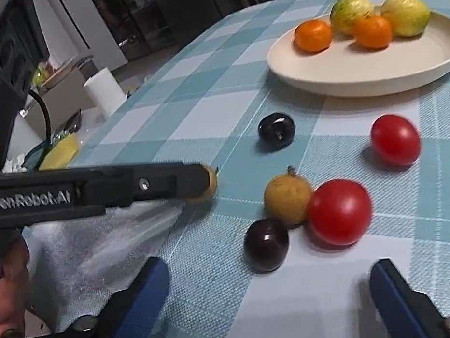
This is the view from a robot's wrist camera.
Query: Check whether the width of the red tomato at pixel (339, 213) is under 6 centimetres.
Result: yep
Query: what is distance of the cream plate at pixel (344, 69) to the camera
Result: 26.3 centimetres.
